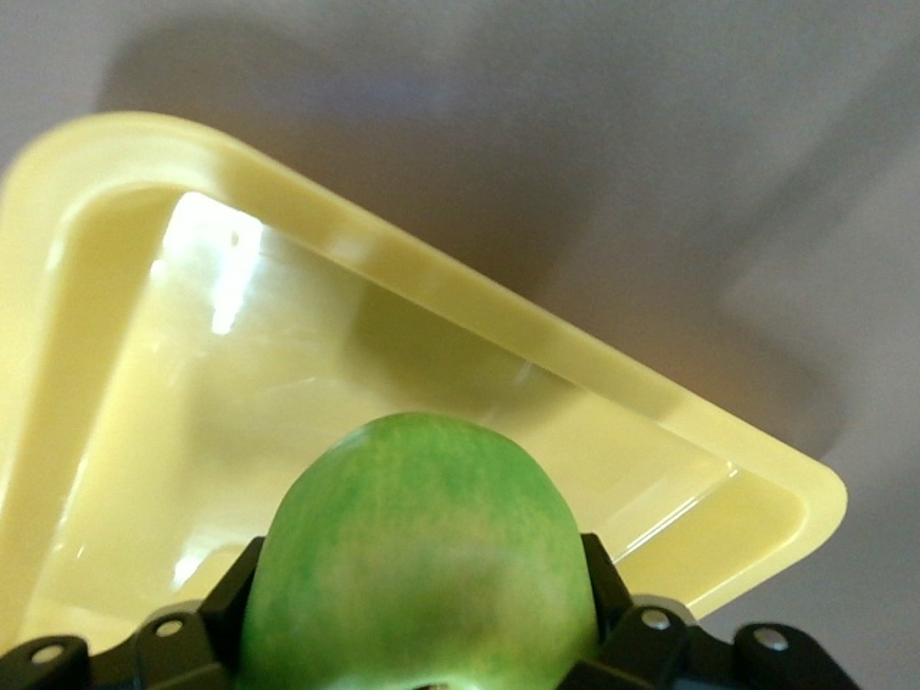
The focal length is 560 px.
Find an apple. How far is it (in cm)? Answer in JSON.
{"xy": [423, 557], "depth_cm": 10.2}
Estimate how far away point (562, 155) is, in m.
0.144
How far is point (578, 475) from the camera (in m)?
0.217
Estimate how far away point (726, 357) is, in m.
0.188
